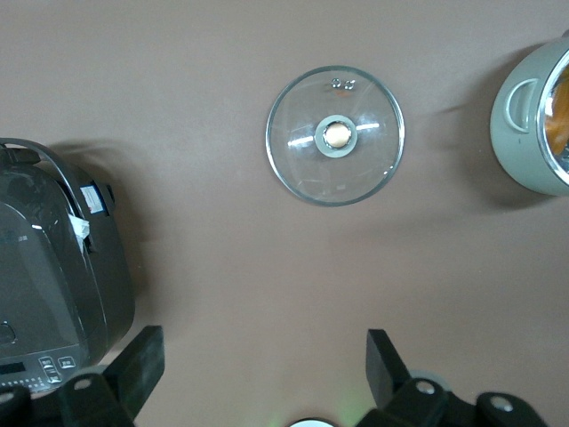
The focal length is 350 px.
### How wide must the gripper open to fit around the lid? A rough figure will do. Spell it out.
Two hundred forty millimetres.

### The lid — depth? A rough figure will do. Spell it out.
Six hundred seventeen millimetres.

